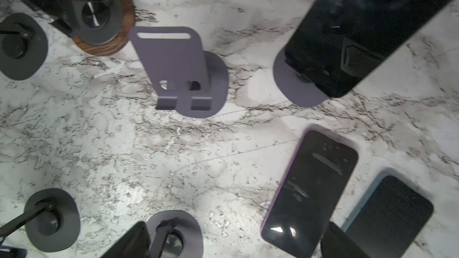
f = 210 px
The purple-edged phone would end up on which side, right or left, if the picture were turned through 360°? right
If I pad the canvas so the purple-edged phone ends up centred, which side needs the extra padding, right or left? right
